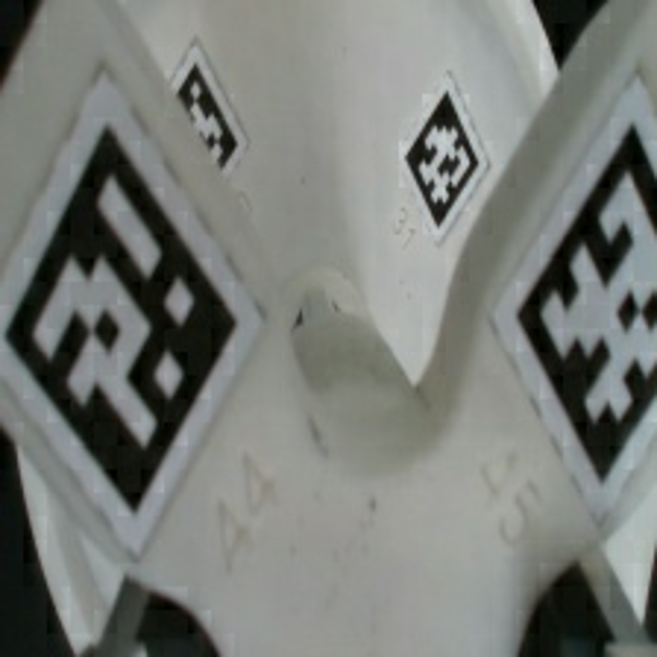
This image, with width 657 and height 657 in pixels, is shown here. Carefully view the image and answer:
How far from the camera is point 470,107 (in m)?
0.17

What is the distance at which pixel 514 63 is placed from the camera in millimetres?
165

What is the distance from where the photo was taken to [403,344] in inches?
5.68

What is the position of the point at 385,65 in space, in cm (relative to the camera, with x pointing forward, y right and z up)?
(16.4, 1.9, 5.1)

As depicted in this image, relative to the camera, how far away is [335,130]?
0.16 metres

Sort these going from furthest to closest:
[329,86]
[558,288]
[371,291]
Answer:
[329,86], [371,291], [558,288]

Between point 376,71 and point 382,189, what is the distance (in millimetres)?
37

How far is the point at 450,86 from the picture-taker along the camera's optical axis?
0.546ft

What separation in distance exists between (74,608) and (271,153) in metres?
0.11

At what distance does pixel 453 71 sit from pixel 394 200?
48mm

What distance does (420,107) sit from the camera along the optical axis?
16.0 cm

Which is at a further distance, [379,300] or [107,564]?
[107,564]

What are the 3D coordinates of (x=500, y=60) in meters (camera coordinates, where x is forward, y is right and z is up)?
(0.166, 0.060, 0.053)

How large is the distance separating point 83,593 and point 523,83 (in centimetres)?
18.7

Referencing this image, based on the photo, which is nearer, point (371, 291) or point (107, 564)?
point (371, 291)

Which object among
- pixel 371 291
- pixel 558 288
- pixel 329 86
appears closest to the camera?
pixel 558 288

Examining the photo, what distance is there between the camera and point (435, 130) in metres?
0.15

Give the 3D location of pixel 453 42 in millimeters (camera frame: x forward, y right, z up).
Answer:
(166, 43, 56)

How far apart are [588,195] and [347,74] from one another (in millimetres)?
125

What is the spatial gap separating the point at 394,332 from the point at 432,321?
12 millimetres

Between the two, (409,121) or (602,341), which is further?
(409,121)

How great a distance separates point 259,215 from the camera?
0.443 ft

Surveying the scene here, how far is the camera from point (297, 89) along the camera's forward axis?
16.2cm
